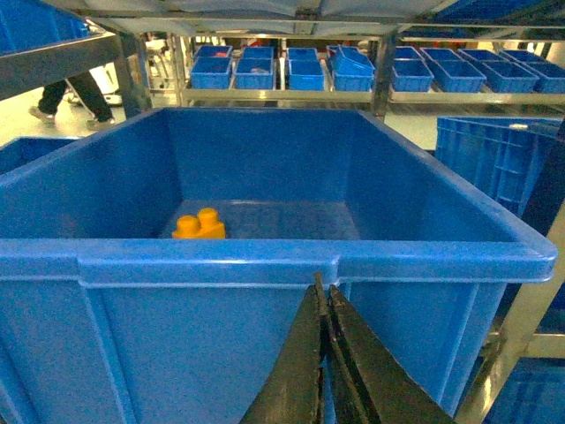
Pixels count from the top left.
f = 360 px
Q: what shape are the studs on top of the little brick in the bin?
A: round, like short cylinders
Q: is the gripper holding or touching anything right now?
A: no, it doesn't look like it's holding or touching anything.
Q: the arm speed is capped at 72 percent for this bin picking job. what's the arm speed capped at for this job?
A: 72 percent
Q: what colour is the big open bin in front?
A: blue
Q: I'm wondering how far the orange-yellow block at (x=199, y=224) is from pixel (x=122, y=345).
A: 0.310m
